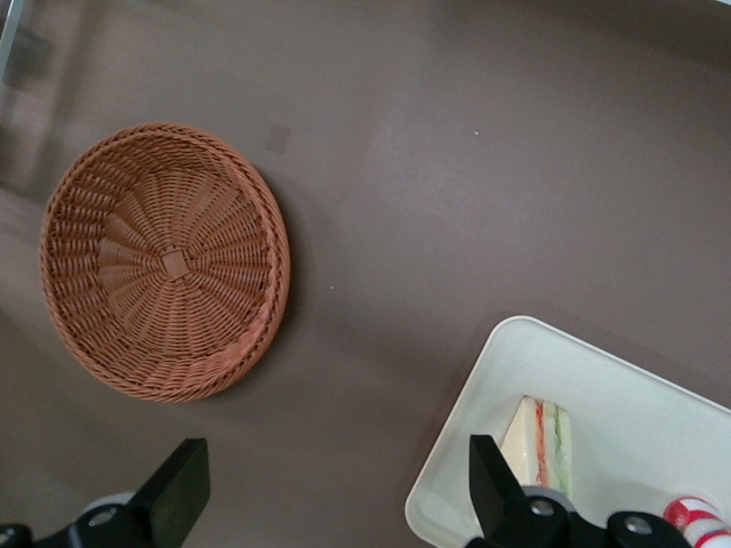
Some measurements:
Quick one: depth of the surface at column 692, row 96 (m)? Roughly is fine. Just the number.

0.42

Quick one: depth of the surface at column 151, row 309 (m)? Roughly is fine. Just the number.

0.52

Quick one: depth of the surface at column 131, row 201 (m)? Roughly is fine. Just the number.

0.52

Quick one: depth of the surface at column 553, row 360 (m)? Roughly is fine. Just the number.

0.45

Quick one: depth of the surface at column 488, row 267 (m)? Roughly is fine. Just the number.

0.46

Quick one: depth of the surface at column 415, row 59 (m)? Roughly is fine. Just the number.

0.46

